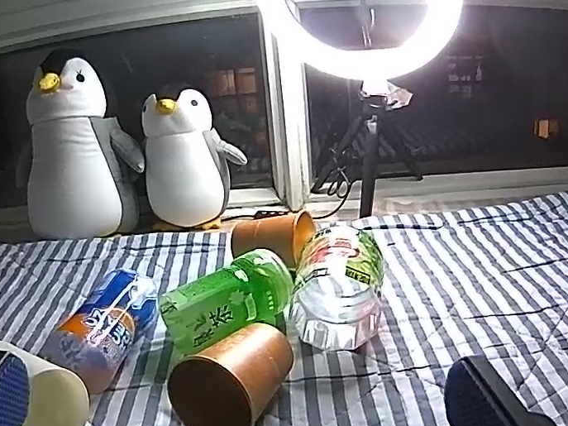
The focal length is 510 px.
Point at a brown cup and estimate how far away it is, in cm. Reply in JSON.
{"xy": [243, 385], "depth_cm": 33.1}
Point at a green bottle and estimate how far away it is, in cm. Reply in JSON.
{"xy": [248, 291], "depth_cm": 47.2}
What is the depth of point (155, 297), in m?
0.499
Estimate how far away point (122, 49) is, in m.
0.801
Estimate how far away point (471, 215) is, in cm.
66.6
